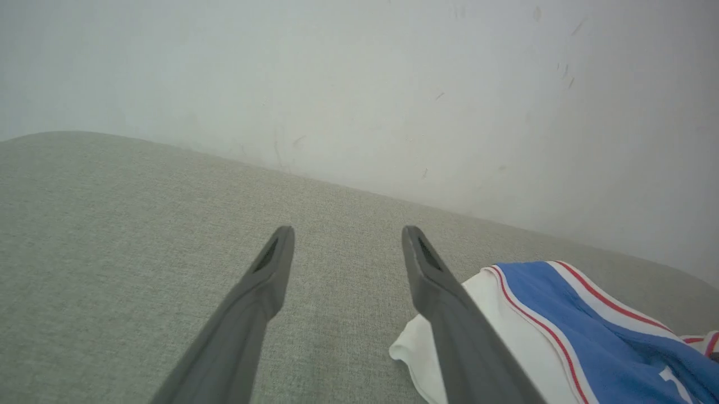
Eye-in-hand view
<question>Tell me the distance between the camera and pixel (230, 181). Give it in inches.</question>
<answer>11.9 inches</answer>
<question>Check which of pixel (305, 377) and pixel (162, 64) is farther from the camera.</question>
<answer>pixel (162, 64)</answer>
<question>Find the depth of pixel (125, 96). Give it in inches.</question>
<answer>17.0 inches</answer>
<question>Estimate the depth separation of pixel (128, 132) relative to pixel (371, 251). Give it in inches.</question>
<answer>8.4 inches</answer>
<question>What's the spatial distance between pixel (305, 377) and pixel (125, 96), in inches?</question>
<answer>21.0 inches</answer>
